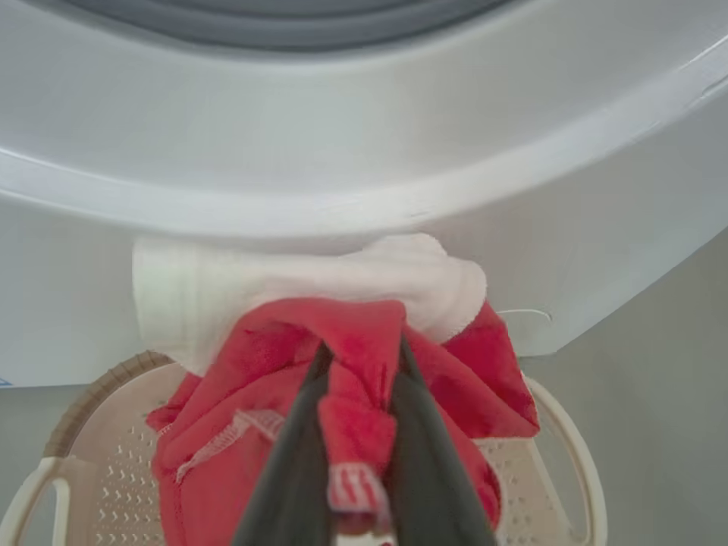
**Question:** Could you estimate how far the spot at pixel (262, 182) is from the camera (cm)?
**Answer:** 20.3

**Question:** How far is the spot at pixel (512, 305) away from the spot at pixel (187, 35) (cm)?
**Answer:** 25.2

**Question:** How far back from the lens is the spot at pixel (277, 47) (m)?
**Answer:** 0.155

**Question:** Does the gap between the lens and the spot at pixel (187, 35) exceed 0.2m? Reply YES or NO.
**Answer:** NO.

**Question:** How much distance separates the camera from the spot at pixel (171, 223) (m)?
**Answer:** 0.209

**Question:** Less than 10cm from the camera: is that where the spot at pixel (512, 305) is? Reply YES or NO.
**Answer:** NO.

